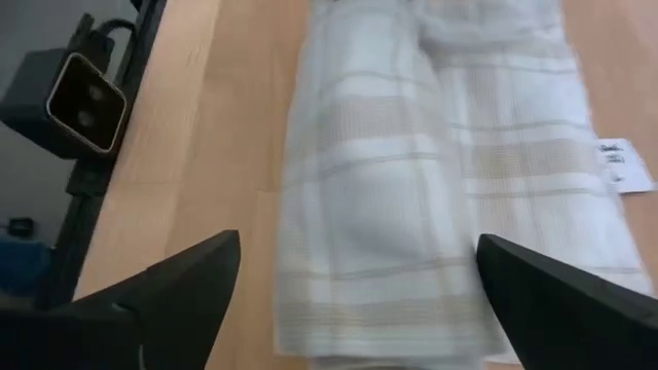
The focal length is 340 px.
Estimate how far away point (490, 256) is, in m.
0.099
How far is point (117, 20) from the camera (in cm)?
24.1
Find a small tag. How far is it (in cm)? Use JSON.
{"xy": [622, 164], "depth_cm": 18.7}
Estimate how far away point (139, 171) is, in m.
0.203
